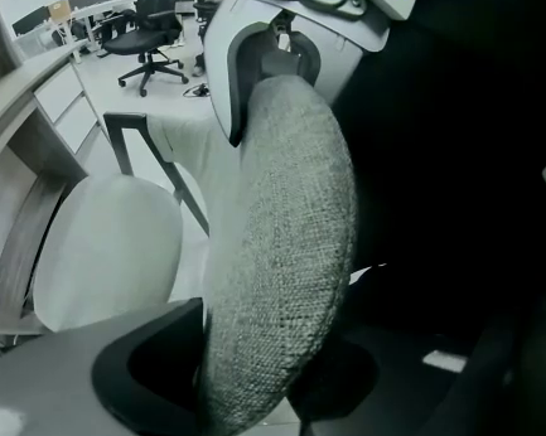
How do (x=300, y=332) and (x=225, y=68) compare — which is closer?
(x=300, y=332)

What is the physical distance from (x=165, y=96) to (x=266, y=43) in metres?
1.700

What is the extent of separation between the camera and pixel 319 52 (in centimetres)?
10.3

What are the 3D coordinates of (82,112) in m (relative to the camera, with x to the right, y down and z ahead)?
(-0.699, -0.409, 0.434)

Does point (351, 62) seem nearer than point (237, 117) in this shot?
Yes

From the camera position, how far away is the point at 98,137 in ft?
1.872

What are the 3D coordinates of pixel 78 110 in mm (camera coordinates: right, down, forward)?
(-694, -408, 411)

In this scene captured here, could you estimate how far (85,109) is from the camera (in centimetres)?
44.0

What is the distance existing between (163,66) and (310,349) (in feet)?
6.976

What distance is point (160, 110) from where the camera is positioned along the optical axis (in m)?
1.187

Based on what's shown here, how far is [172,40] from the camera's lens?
40.94 inches

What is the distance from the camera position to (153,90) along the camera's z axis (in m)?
1.272

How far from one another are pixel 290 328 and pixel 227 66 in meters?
0.157

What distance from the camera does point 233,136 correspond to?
0.144 metres

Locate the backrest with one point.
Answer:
(281,267)

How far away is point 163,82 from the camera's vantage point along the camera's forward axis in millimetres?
1343

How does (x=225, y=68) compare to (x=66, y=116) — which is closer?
(x=225, y=68)

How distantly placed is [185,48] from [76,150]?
2.378m
